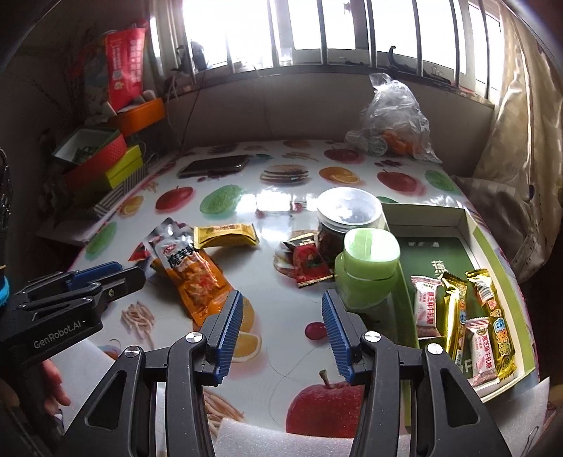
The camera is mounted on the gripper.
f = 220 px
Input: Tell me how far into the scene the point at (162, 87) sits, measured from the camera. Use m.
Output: 0.543m
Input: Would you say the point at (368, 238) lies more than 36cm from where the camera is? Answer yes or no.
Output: no
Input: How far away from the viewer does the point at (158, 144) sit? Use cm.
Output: 60.9cm
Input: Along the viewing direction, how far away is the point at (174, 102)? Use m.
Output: 0.552m
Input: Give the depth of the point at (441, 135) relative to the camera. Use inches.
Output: 18.6in
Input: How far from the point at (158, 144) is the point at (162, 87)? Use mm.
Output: 223mm
